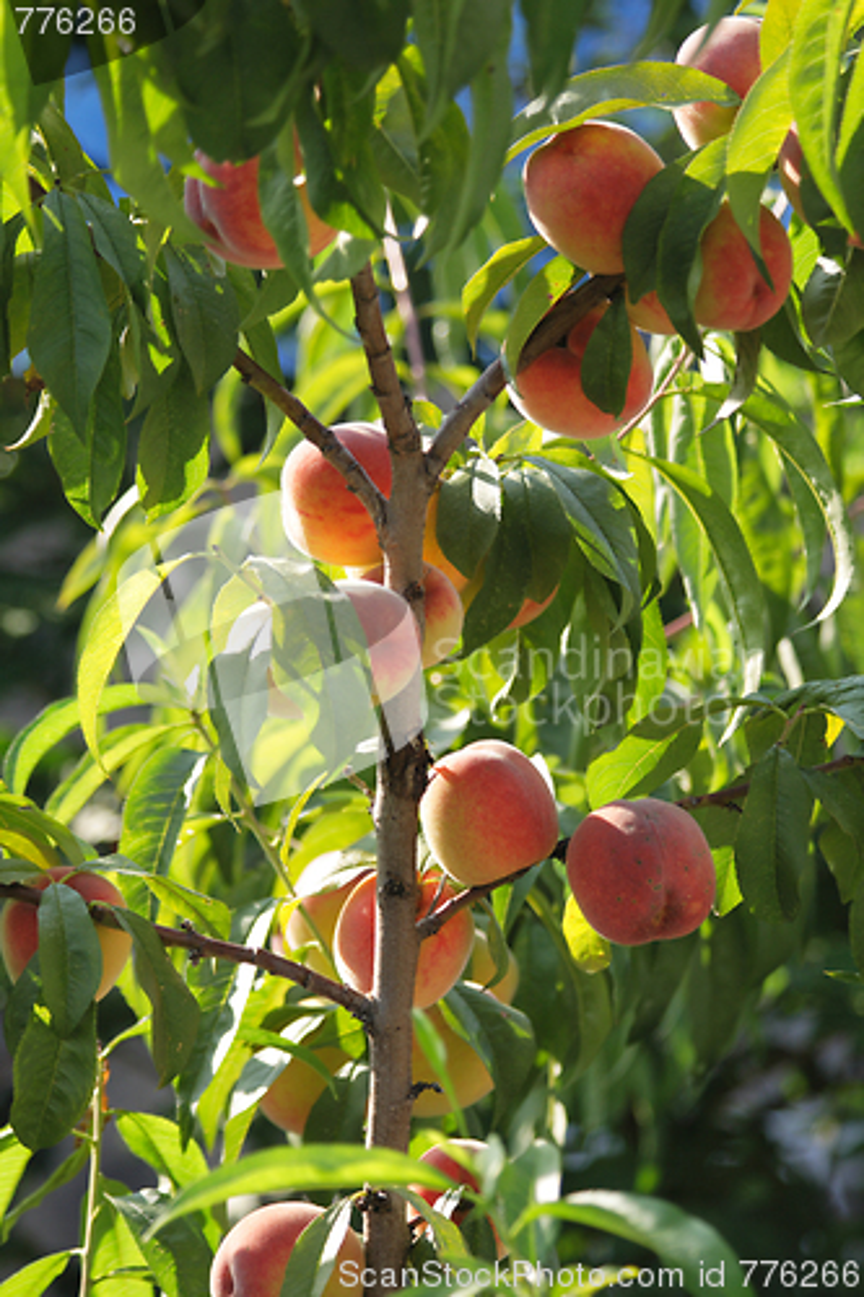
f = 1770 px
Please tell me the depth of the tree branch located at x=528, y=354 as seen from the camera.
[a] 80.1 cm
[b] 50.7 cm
[a]
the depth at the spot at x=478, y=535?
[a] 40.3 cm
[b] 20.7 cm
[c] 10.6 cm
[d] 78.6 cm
[d]
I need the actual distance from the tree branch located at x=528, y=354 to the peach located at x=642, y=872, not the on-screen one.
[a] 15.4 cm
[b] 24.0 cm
[b]
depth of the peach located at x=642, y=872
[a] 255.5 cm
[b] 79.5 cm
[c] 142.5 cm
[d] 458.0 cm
[b]
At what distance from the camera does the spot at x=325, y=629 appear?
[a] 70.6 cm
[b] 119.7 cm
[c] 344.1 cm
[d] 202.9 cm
[a]
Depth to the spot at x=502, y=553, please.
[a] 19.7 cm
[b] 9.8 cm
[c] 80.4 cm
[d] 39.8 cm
[c]
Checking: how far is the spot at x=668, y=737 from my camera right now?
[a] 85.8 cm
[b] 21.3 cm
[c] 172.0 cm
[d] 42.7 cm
[a]
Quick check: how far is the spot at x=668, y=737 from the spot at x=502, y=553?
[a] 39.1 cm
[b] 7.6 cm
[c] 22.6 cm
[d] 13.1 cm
[d]
